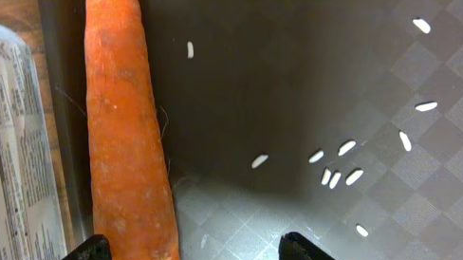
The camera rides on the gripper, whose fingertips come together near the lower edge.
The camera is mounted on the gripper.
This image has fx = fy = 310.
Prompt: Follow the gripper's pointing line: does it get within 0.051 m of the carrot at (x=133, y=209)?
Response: Yes

